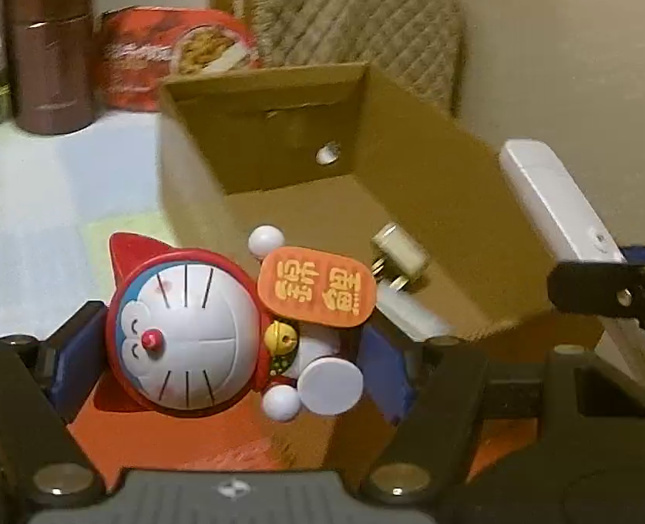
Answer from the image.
Does the round cat figurine at (198, 340) appear deeper in the image than the brown canister at (48, 46)?
[1] No
[2] Yes
[1] No
Checking: how far is pixel (349, 223) from my camera right now?
[1] 92.0 cm
[2] 19.5 cm
[3] 32.8 cm
[4] 54.9 cm
[4] 54.9 cm
hey which is further back, pixel (78, 186) or pixel (539, 62)
[1] pixel (78, 186)
[2] pixel (539, 62)
[2] pixel (539, 62)
Would you say the open cardboard box at (425, 155) sits under 24 cm away from the camera?
[1] No
[2] Yes
[1] No
Quick check: how far is the remote at (556, 193) from the round cat figurine at (198, 340)?
[1] 27.2 cm
[2] 15.3 cm
[2] 15.3 cm
